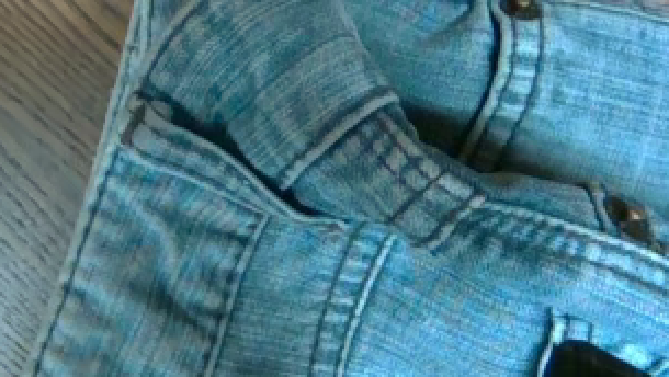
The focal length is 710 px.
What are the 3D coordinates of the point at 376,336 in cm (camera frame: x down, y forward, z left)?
(3.7, 19.0, -0.9)

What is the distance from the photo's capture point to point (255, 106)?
15.9 cm

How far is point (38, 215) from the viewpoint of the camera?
194 millimetres

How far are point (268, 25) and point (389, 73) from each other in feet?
0.13

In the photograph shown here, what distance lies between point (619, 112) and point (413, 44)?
0.06 m

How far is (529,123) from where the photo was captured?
19.4 centimetres

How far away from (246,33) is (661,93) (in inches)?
4.41

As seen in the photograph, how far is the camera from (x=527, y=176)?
194 mm

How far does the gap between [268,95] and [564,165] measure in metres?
0.09

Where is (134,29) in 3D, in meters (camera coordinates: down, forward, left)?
(-0.041, 0.178, 0.052)

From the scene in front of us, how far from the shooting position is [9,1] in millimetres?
177

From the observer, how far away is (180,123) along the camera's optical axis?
0.523ft

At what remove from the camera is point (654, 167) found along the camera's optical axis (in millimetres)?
206

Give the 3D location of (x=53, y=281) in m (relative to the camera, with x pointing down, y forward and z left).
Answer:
(0.028, 0.200, 0.082)

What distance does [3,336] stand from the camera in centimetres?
20.3

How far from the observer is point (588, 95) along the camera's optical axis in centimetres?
19.4
